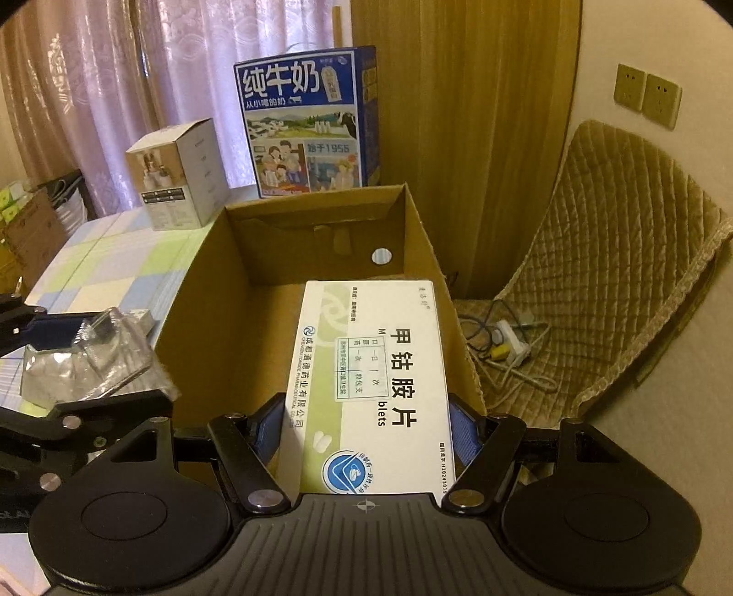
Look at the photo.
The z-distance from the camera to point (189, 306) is 26.8cm.
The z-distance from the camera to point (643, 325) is 41.5cm.
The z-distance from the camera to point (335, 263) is 42.1cm.
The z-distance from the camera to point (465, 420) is 10.8cm.
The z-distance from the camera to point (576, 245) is 59.9cm.
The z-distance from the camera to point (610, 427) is 59.7cm.
